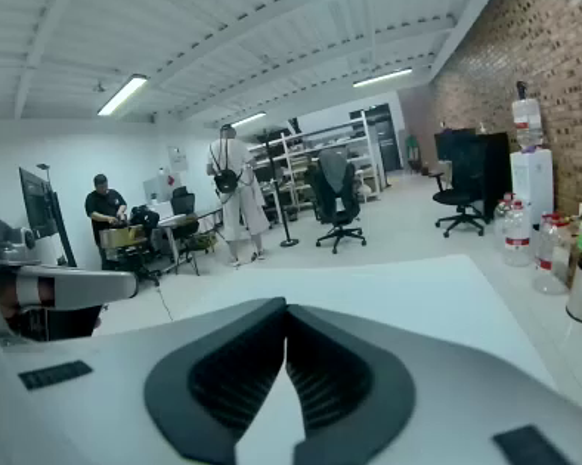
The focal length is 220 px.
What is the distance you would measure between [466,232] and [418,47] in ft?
10.977

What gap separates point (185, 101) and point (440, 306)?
15.695 feet

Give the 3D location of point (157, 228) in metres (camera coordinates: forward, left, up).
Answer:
(2.694, 1.771, 0.010)

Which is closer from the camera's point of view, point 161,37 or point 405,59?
point 161,37

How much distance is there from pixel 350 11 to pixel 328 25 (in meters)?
0.364

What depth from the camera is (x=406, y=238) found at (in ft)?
8.056

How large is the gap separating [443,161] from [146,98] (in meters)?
5.071

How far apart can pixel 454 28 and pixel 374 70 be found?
1.880 meters

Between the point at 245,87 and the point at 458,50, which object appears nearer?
the point at 458,50

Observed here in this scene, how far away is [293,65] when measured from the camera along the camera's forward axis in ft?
9.902

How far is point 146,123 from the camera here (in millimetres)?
3492

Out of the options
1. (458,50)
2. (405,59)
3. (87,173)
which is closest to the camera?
(458,50)

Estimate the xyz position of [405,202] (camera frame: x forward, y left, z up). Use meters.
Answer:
(3.787, -2.089, 0.485)

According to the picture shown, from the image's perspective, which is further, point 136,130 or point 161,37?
point 136,130

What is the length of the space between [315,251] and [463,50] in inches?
138.94

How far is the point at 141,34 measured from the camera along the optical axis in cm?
146.4

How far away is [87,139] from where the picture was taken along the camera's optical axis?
8.473 ft

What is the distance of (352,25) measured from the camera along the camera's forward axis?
6.968ft

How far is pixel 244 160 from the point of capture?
256.7cm

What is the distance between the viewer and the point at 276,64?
296.9 cm

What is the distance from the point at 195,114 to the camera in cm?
393.4

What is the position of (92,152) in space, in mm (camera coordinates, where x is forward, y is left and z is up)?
(2673, 3220, 1151)

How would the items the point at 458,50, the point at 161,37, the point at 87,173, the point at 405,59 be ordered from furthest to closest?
the point at 405,59, the point at 87,173, the point at 458,50, the point at 161,37
